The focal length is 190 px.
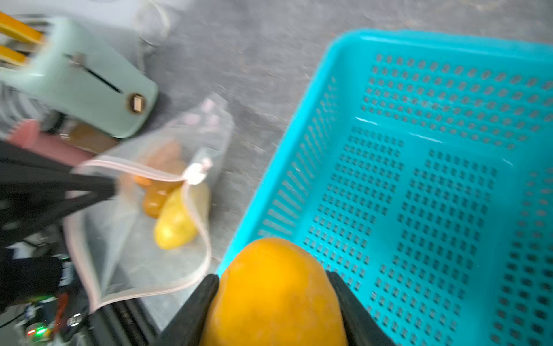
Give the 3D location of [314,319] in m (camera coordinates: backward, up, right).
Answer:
(-0.062, -0.044, 0.014)

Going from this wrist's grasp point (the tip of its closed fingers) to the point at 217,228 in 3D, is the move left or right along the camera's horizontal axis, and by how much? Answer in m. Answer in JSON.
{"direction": "left", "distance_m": 0.084}

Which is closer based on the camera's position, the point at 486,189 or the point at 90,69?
the point at 486,189

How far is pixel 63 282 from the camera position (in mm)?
330

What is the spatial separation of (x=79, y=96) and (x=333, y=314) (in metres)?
0.440

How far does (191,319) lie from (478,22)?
480 mm

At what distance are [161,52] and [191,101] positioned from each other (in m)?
0.199

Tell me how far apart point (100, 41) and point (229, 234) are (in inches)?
14.24

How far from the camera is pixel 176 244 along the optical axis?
0.808 feet

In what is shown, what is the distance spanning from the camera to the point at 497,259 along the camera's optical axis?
7.82 inches

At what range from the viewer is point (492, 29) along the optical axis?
11.06 inches

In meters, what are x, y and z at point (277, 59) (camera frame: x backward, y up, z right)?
(-0.374, 0.203, 0.011)

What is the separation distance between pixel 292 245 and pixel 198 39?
532 mm

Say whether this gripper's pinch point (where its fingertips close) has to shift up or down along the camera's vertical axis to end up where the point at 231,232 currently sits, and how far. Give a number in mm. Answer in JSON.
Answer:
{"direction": "down", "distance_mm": 34}

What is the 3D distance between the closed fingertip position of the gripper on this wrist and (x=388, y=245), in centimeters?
19.6

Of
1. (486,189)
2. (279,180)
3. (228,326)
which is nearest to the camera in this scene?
(228,326)

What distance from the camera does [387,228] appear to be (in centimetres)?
23.6

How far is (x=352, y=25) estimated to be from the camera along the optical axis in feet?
1.155

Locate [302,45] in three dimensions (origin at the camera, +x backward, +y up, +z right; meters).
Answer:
(-0.367, 0.223, 0.059)

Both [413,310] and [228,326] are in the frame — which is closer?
[228,326]

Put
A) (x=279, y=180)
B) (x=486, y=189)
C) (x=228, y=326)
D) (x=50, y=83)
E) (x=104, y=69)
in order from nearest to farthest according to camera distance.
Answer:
(x=228, y=326) → (x=279, y=180) → (x=486, y=189) → (x=50, y=83) → (x=104, y=69)

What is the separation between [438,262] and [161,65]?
618mm

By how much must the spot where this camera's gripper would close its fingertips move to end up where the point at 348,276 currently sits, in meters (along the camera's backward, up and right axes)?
(-0.136, -0.066, 0.091)

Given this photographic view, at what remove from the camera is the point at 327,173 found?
27.5 cm

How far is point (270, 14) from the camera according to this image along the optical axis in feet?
1.377

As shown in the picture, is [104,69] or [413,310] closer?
[413,310]

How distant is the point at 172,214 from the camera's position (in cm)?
24.7
